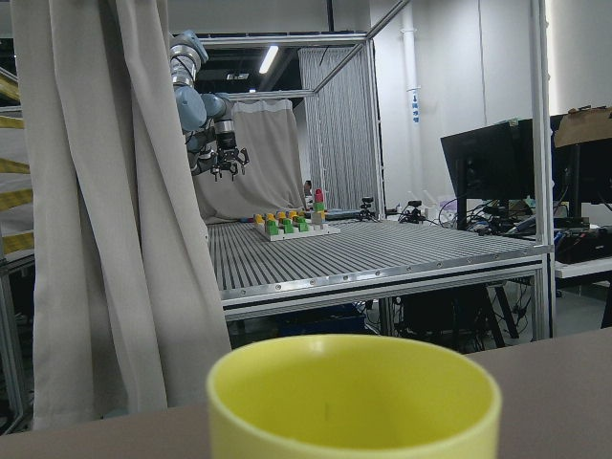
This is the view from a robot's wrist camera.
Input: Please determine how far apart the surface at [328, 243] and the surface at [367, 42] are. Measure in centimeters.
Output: Measured point to point, the surface at [328, 243] and the surface at [367, 42] are 119.5 centimeters apart.
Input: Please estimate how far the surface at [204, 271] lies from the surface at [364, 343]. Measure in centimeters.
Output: Taking depth into account, the surface at [204, 271] and the surface at [364, 343] are 77.1 centimeters apart.
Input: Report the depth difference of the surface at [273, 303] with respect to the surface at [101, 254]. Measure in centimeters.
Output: The range offset of the surface at [273, 303] beyond the surface at [101, 254] is 15.2 centimeters.
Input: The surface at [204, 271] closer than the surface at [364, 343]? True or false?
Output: False.
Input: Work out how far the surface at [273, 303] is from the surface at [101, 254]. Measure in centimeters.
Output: Going straight from the surface at [273, 303] to the surface at [101, 254] covers 36.5 centimeters.
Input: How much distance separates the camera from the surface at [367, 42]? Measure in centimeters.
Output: From the lens, the surface at [367, 42] is about 221.3 centimeters away.
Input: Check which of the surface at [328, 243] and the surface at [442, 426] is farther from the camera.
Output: Of the pair the surface at [328, 243] and the surface at [442, 426], the one farther out is the surface at [328, 243].
